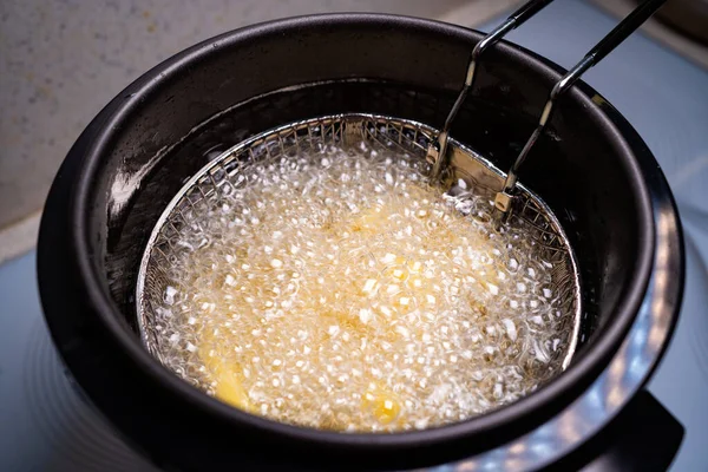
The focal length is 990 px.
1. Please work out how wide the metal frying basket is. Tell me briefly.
Probably around 5.9 inches.
